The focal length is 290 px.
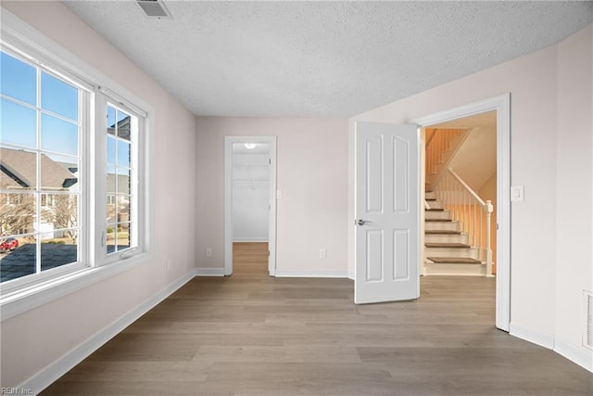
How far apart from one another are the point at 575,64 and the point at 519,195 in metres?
1.04

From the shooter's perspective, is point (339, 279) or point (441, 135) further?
point (441, 135)

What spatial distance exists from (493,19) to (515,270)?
201 cm

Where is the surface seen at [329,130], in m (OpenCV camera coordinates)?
(0.50, -1.02, 4.43)

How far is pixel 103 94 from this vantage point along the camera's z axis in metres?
2.32

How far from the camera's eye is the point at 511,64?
8.46ft

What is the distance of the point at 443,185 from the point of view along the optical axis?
5.82 meters

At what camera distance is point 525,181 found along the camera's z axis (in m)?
2.48

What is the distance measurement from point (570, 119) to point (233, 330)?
3156mm

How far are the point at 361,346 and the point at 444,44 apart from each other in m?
2.48

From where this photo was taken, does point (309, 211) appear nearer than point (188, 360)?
No

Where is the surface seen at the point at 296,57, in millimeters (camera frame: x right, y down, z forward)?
(4, -1218, 2529)

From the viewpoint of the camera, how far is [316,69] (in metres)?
2.76

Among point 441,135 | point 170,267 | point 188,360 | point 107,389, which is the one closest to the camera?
point 107,389

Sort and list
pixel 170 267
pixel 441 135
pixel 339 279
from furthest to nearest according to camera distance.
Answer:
pixel 441 135, pixel 339 279, pixel 170 267

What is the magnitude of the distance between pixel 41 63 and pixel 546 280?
391 centimetres

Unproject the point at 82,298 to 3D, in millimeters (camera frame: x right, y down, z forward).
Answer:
(-1495, 700, 2047)

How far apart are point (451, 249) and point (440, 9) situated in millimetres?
3941

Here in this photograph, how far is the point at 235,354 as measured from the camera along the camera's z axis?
84.4 inches

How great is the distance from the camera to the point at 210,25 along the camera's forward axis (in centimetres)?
208

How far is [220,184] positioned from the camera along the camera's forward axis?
4.44 metres

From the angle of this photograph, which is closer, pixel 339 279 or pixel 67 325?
pixel 67 325

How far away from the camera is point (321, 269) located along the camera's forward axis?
4.41m
